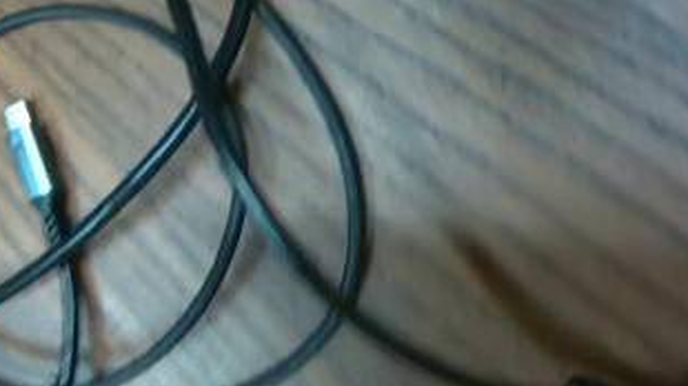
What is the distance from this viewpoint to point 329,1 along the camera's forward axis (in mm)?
175

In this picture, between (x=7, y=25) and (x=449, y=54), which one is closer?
(x=449, y=54)

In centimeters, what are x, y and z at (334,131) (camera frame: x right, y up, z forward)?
(-0.3, 1.5, 17.8)

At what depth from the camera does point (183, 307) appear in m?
0.20

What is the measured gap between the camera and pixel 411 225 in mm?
180

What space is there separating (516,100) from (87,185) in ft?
0.38

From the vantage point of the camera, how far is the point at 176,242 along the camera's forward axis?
0.636 ft

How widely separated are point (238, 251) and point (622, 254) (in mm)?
90

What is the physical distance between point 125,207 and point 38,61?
0.163ft

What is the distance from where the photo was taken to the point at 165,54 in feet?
0.61

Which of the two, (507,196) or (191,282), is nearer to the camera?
(507,196)

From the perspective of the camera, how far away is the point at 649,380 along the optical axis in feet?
0.57

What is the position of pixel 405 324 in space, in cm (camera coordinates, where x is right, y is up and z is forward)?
(1.4, -3.2, 18.4)

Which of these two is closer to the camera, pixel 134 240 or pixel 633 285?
pixel 633 285

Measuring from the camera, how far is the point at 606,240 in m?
0.17

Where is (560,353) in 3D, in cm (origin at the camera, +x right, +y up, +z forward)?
(4.8, -3.6, 17.8)

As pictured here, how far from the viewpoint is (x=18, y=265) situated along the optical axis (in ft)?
0.68

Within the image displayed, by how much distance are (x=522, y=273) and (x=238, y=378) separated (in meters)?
0.08

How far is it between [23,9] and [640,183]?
0.16m

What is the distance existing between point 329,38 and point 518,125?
0.05 meters

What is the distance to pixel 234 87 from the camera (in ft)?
0.60
